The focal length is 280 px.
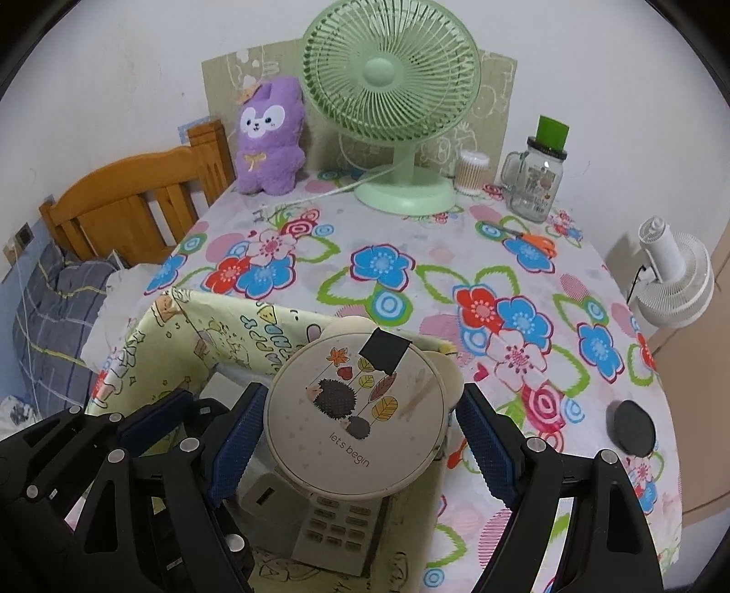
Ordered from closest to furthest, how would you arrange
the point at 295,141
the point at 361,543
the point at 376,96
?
the point at 361,543 < the point at 376,96 < the point at 295,141

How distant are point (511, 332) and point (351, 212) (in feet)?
0.92

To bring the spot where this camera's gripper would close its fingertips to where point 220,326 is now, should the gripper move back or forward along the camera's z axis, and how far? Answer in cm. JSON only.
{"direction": "forward", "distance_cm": 4.6}

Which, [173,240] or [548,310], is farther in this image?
[173,240]

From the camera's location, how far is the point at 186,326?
18.1 centimetres

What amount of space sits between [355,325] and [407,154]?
361 millimetres

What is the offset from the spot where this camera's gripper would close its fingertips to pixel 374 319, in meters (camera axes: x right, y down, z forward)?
(0.010, -0.030, 0.143)

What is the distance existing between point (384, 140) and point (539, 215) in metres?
0.29

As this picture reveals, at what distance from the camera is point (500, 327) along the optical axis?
0.27 m

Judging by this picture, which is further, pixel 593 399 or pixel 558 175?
pixel 558 175

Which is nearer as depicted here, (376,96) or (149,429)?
(149,429)

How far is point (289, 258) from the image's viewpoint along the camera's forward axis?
332 millimetres

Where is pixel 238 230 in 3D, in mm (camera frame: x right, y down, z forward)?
(-188, -124, 383)

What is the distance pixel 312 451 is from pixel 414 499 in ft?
0.18

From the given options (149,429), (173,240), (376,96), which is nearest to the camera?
(149,429)

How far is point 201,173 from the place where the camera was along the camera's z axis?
1.556 ft

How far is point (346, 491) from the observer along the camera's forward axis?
82 millimetres

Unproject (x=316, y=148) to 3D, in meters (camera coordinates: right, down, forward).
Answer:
(-0.091, -0.327, 0.485)

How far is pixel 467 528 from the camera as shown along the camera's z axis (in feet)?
0.49

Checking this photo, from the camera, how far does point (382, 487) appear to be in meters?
0.08

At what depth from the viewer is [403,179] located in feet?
1.36

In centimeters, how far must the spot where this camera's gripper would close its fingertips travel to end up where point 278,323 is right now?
6.4

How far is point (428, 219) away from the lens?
394 mm

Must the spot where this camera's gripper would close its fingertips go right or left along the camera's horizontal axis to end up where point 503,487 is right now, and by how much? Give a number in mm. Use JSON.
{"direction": "right", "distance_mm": 40}

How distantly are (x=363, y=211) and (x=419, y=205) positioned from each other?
3.33 inches

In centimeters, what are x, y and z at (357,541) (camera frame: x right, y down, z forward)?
(-0.3, 13.8, 12.8)

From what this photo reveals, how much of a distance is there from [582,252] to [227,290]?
0.54 meters
